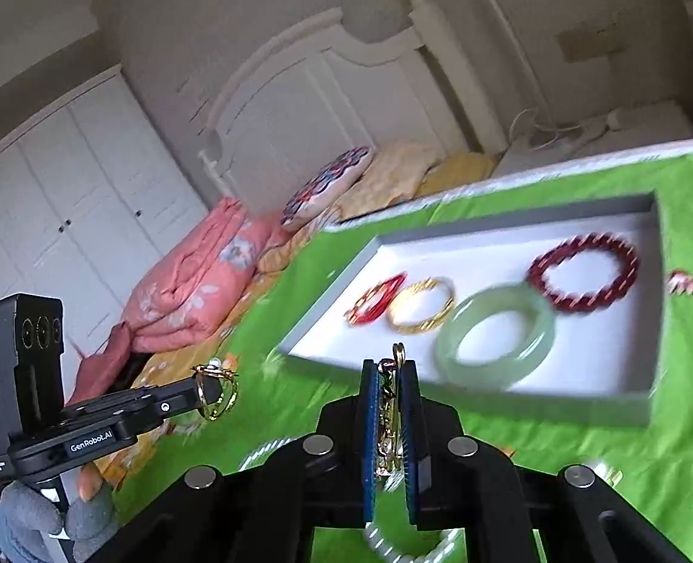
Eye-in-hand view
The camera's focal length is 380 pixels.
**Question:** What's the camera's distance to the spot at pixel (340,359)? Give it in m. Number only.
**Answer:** 0.32

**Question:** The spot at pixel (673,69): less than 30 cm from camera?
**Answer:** No

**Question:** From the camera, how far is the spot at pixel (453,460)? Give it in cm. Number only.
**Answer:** 7

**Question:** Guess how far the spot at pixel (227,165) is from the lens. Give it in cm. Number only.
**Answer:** 186

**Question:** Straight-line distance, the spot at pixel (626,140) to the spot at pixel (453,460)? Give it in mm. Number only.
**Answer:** 836

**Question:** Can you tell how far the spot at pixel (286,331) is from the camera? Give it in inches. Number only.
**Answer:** 17

